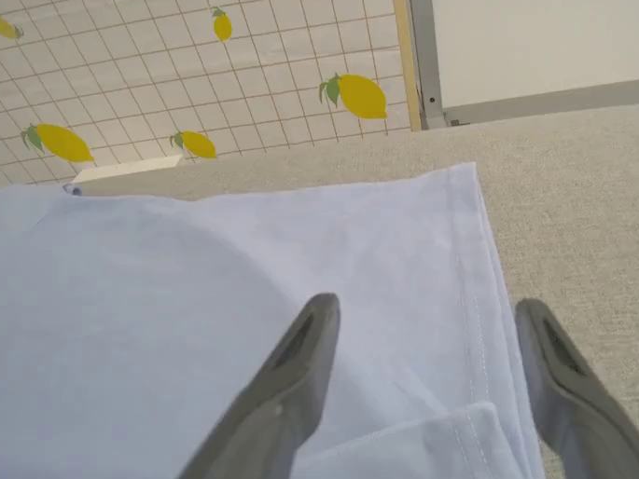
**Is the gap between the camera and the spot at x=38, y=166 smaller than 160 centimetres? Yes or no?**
yes

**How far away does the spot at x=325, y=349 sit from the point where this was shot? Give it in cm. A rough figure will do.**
9 centimetres

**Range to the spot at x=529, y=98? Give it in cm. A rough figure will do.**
101 centimetres

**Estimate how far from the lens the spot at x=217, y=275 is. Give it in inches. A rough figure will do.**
11 inches

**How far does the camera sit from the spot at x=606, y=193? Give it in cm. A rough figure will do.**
26 centimetres

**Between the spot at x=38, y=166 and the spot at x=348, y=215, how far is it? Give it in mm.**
964 millimetres

